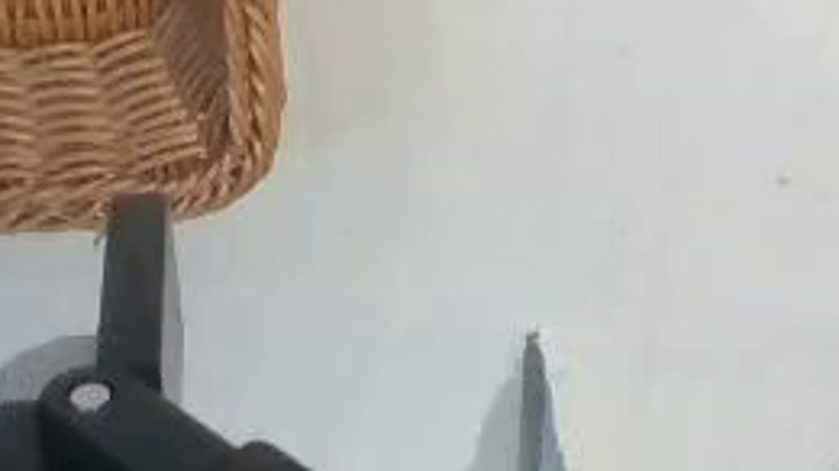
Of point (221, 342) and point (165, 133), point (221, 342) is lower.
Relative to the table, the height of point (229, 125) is 6.6 cm.
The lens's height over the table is 51.0 cm.
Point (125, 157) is 5.0 cm above the table.
